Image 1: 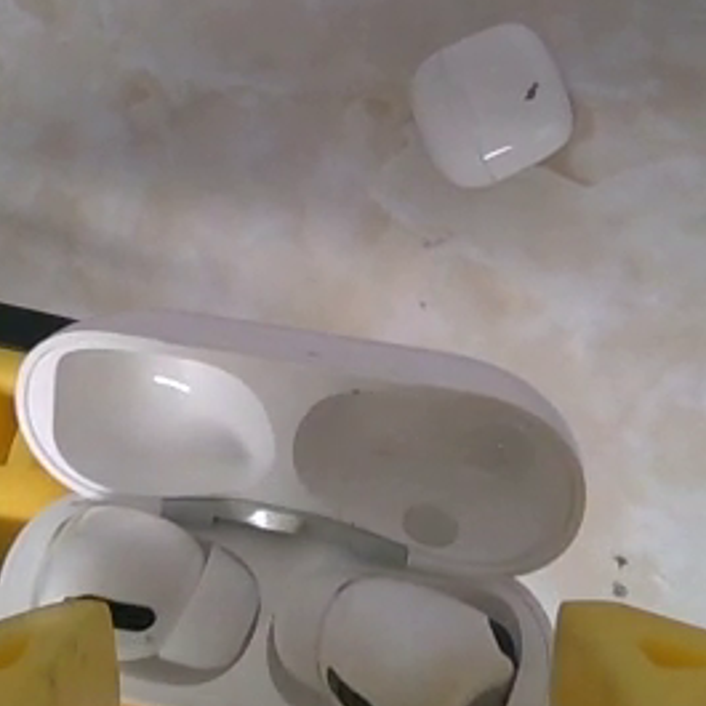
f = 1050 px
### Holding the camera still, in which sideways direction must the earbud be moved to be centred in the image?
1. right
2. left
1

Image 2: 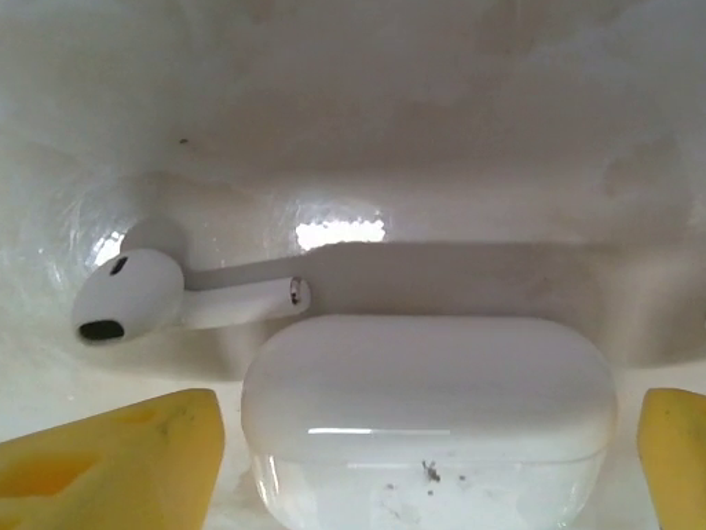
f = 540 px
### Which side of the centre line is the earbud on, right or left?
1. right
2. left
2

